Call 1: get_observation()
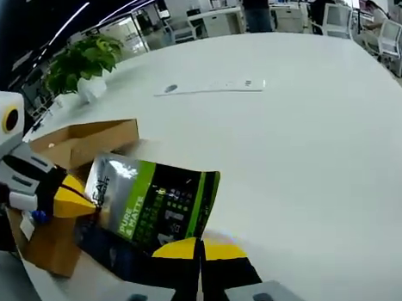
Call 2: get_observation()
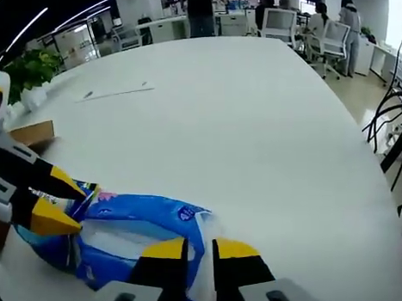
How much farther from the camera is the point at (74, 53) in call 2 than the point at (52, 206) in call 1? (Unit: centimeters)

418.2

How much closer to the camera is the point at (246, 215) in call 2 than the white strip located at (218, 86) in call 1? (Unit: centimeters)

23.6

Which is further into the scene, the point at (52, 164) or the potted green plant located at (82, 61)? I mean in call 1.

potted green plant located at (82, 61)

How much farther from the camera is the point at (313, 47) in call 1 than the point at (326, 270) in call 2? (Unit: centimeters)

37.5

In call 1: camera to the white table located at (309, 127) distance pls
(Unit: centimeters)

25.2

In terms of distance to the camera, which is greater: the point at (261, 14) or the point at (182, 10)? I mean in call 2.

point at (182, 10)

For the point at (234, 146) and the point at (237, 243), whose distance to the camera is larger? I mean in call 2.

point at (234, 146)

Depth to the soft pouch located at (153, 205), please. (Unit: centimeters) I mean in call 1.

14.7

